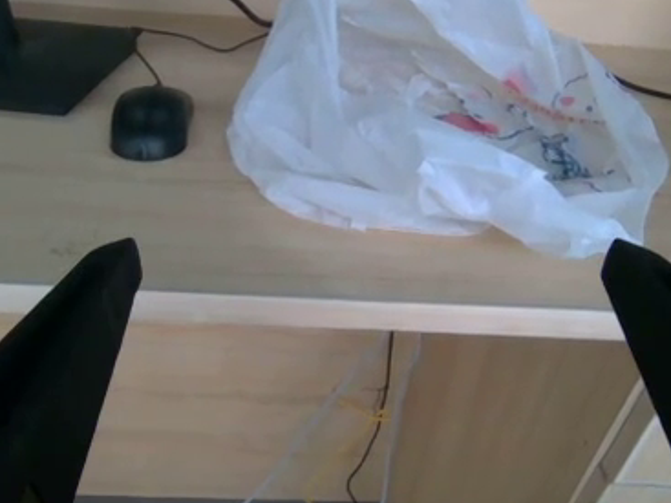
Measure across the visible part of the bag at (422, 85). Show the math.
Physical size ≈ 28.6 cm
Endpoints: (258, 64), (646, 115)
Size in the image = √((646 - 258)² + (115 - 64)²) = 391 px
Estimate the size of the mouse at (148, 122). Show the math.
Physical size ≈ 4.9 cm
Endpoints: (112, 122), (189, 122)
Size in the image = 189 - 112 = 77 px
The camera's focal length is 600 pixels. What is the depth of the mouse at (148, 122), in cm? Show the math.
Depth = focal length × physical size / size in the image = 600 × 4.9 / 77 = 38.2 cm
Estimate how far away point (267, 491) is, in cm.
116.7
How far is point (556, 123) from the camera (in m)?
0.47
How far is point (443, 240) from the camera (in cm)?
33.9
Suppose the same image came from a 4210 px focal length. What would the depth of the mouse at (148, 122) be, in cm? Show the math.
Depth = focal length × physical size / size in the image = 4210 × 4.9 / 77 = 267.9 cm
